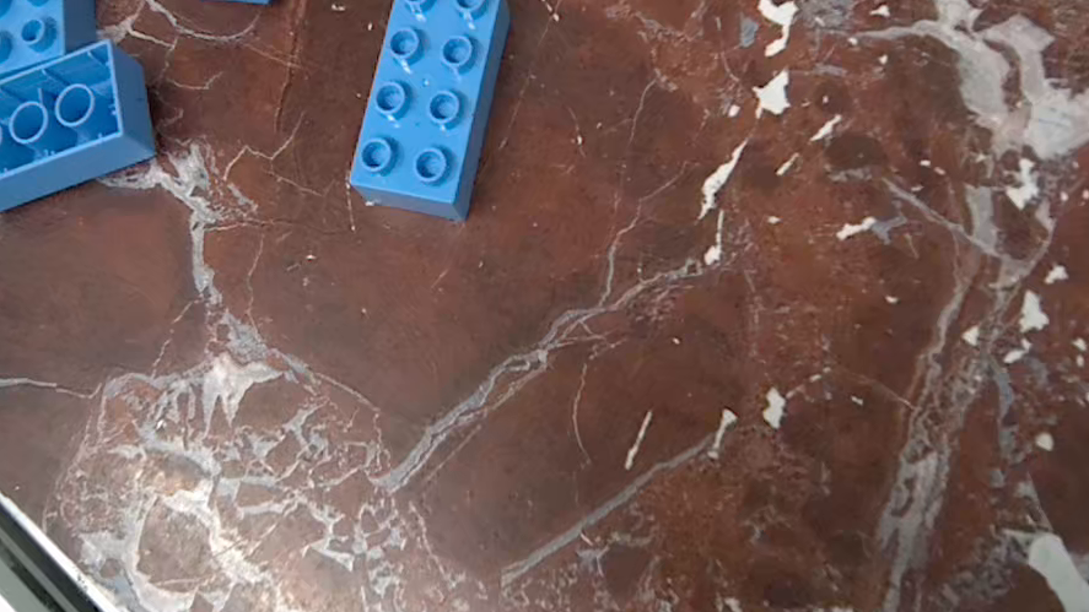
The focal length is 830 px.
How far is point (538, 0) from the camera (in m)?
0.259
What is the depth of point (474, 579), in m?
0.221
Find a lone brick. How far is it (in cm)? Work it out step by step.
Position in the image: (430, 95)
Opposite edges: (373, 79), (493, 106)
Size in the image = √((493 - 373)² + (106 - 79)²) = 123 px
Physical size ≈ 3.5 cm
Distance = focal length × physical size / size in the image = 830 × 3.5 / 123 = 23.6 cm
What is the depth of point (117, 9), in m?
0.290
